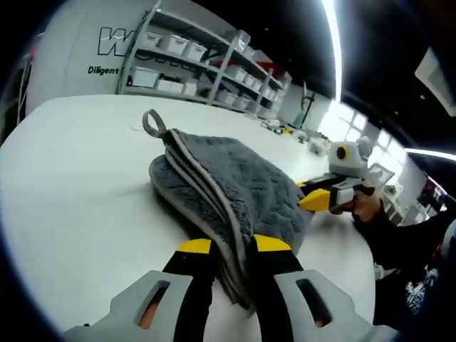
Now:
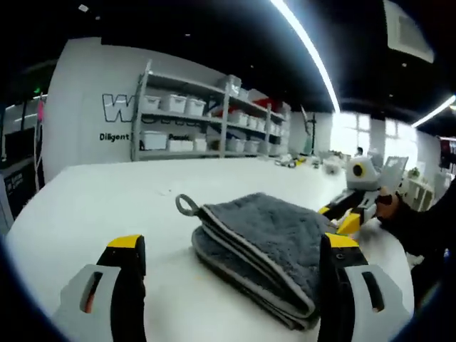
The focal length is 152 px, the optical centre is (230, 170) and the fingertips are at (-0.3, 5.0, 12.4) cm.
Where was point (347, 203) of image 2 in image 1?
[324, 183]
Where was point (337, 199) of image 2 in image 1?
[316, 179]
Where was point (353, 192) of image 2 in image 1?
[335, 177]
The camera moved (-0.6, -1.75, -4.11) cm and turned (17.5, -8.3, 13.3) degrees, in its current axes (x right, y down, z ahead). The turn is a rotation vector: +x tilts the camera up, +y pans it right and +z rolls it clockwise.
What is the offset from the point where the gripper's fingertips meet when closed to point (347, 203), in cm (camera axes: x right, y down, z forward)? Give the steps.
Same point in image 1: (324, 183)
Lens distortion: too large to triangulate
Depth by eye ~ 22.2 cm
Right of the camera ~ 22.4 cm
Down from the camera ~ 6.3 cm
Offset = (right, down, depth) - fingertips = (22.4, 6.3, 22.2) - (-0.3, 5.0, 12.4) = (22.7, 1.3, 9.8) cm
Between the fingers? no
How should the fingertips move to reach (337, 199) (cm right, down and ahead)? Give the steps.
Same point in image 1: (316, 179)
Lens distortion: too large to triangulate
Depth by eye ~ 24.2 cm
Right of the camera ~ 21.2 cm
Down from the camera ~ 5.7 cm
Offset = (right, down, depth) - fingertips = (21.2, 5.7, 24.2) - (-0.3, 5.0, 12.4) = (21.5, 0.7, 11.8) cm
Between the fingers? no
